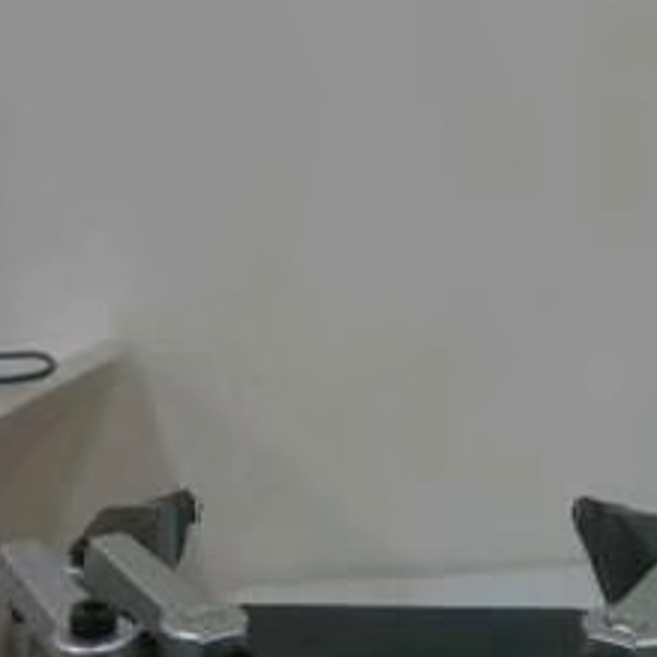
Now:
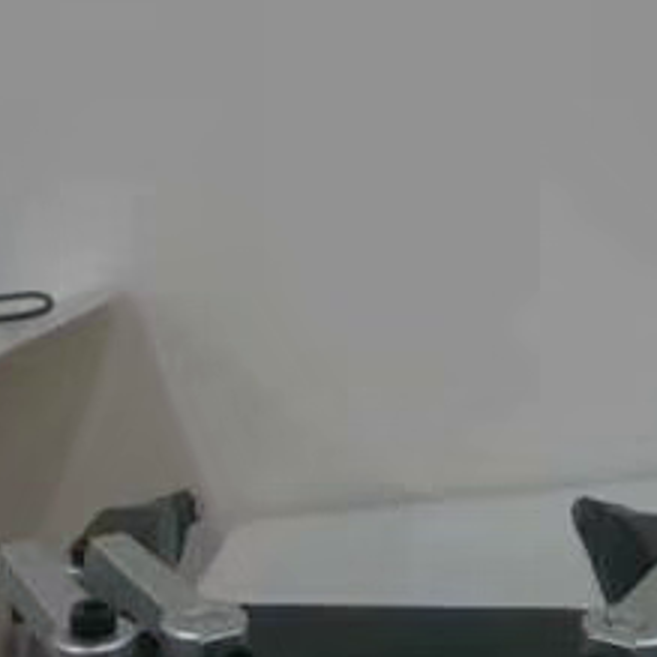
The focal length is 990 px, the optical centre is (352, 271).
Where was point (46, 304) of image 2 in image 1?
[48, 365]
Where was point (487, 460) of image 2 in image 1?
[487, 533]
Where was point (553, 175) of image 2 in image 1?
[561, 248]
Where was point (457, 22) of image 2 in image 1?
[469, 93]
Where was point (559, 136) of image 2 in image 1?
[568, 209]
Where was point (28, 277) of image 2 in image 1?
[30, 331]
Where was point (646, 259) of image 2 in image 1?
[652, 335]
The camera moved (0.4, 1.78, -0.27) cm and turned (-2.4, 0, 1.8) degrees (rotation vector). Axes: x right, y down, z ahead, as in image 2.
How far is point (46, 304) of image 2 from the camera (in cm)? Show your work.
In image 1: (48, 365)
Lens distortion: small
With the camera's turn undone = (48, 365) rotated by (2.4, 0, -1.8) degrees = (51, 333)
Shift in y = 333 - 304 = 29 px
Pixels from centre = 333 - 271 = 62 px
Depth = (focal length * move down - pixels from centre * move ahead) / shift = (990 * 1.78 - 62 * (-0.27)) / 29 = (1762.2 - (-16.74)) / 29 = 1778.94 / 29 = 61.3 cm
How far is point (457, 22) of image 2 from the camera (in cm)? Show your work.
In image 1: (469, 93)
Lens distortion: small
With the camera's turn undone = (469, 93) rotated by (2.4, 0, -1.8) degrees = (464, 46)
Shift in y = 46 - 22 = 24 px
Pixels from centre = 46 - 271 = -225 px
Depth = (focal length * move down - pixels from centre * move ahead) / shift = (990 * 1.78 - (-225) * (-0.27)) / 24 = (1762.2 - 60.75) / 24 = 1701.45 / 24 = 70.9 cm
